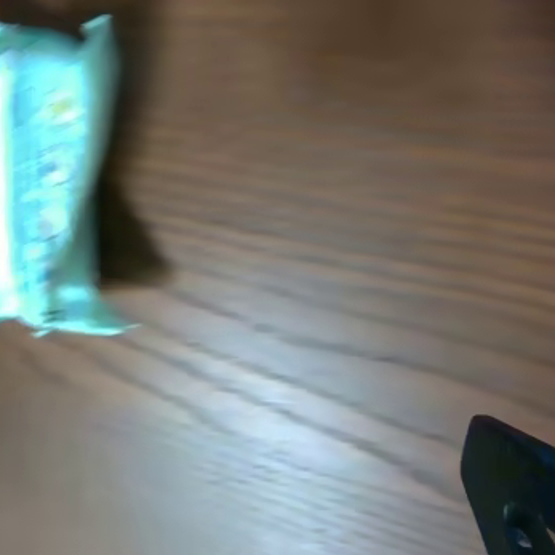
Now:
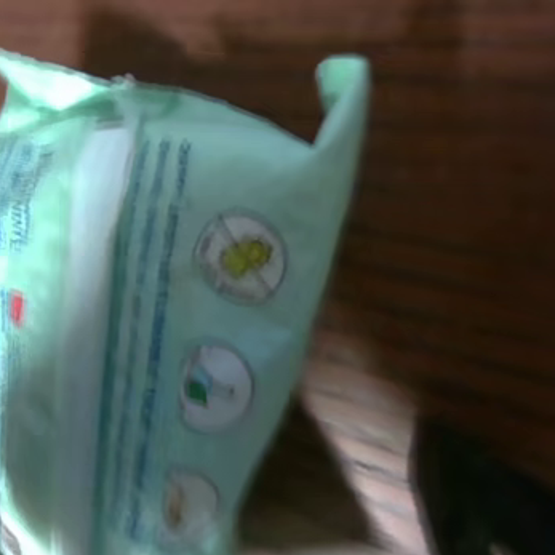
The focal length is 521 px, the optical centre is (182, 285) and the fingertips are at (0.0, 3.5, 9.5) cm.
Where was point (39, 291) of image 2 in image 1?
out of view
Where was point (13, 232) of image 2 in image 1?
out of view
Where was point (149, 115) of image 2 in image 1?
[20, 51]
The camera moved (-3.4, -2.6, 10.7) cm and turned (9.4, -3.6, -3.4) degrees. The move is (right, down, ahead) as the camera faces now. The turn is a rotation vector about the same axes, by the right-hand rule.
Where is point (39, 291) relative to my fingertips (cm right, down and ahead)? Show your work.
Same point in image 1: out of view, so can't triangulate
Depth by eye: about 8.2 cm
Right of the camera = (x - centre x) * depth / focal length = (39 - 182) * 8.2 / 521 = -2.3 cm
Down from the camera = (y - centre y) * depth / focal length = (291 - 285) * 8.2 / 521 = 0.1 cm
Offset = (right, down, depth) - fingertips = (-2.3, 0.1, 8.2) - (0.0, 3.5, 9.5) = (-2.3, -3.4, -1.3) cm
If I closed now, would that point be between the fingertips? no
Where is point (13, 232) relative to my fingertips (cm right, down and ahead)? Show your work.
Same point in image 1: out of view, so can't triangulate
Depth by eye: about 8.5 cm
Right of the camera = (x - centre x) * depth / focal length = (13 - 182) * 8.5 / 521 = -2.8 cm
Down from the camera = (y - centre y) * depth / focal length = (232 - 285) * 8.5 / 521 = -0.9 cm
Offset = (right, down, depth) - fingertips = (-2.8, -0.9, 8.5) - (0.0, 3.5, 9.5) = (-2.8, -4.4, -1.0) cm
If I closed now, would that point be between the fingertips? no
